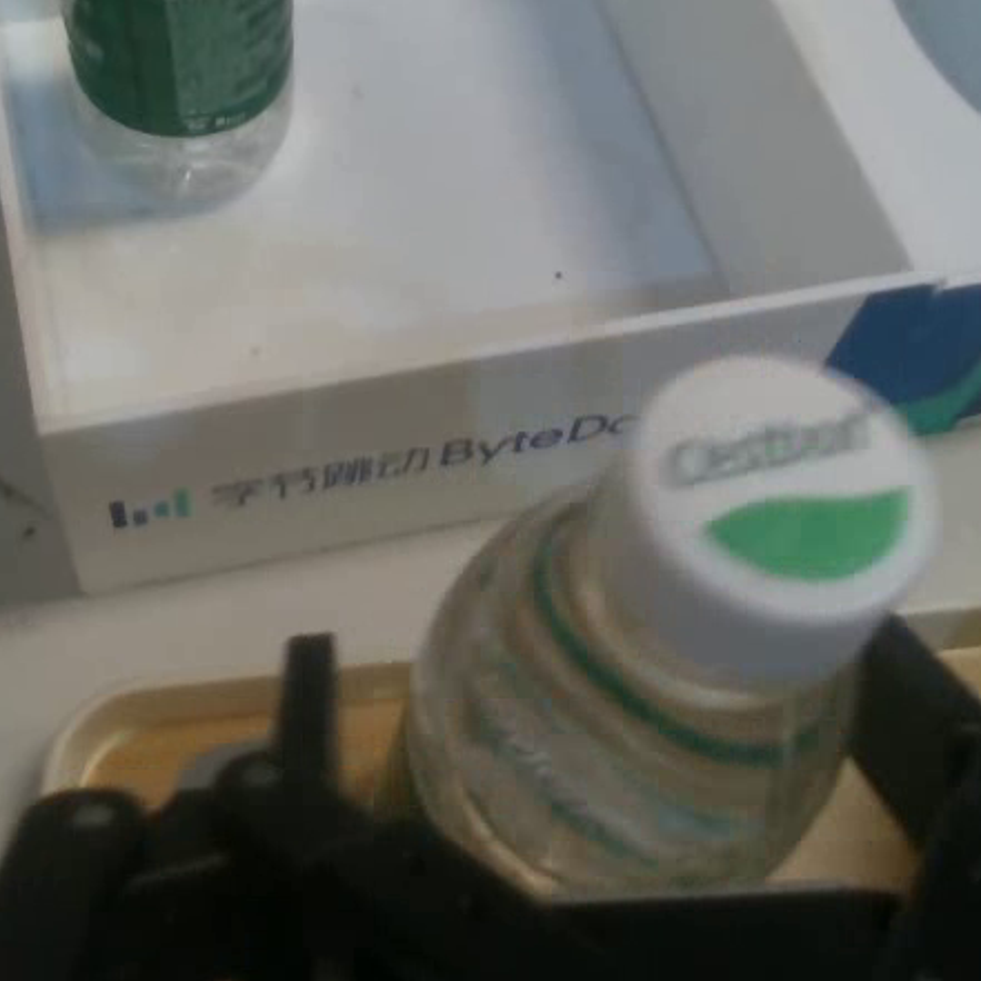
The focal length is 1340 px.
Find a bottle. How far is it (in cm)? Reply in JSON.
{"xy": [176, 3], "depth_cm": 32.0}
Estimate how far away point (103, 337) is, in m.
0.37
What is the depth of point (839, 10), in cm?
34.2
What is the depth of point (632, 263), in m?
0.39
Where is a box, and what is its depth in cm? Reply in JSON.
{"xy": [508, 225], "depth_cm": 39.7}
